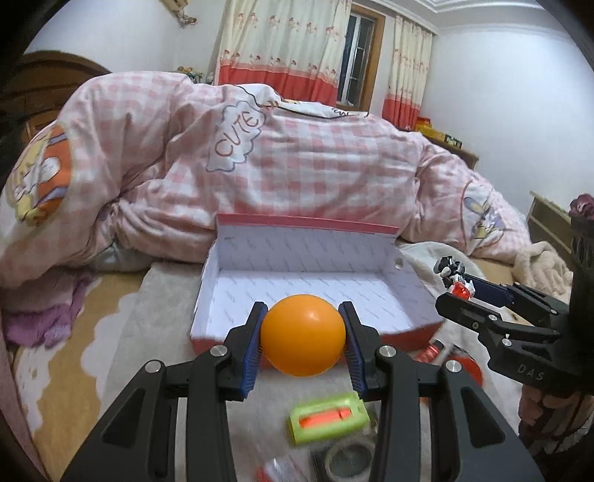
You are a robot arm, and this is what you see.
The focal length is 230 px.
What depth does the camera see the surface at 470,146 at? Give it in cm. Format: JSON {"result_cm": 168}
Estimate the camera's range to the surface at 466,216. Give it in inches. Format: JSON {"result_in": 18}
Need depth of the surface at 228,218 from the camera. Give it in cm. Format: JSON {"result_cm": 29}
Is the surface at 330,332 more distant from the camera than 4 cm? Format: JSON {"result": true}
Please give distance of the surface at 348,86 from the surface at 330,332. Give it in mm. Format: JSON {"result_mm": 3007}
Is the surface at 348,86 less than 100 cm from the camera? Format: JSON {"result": false}
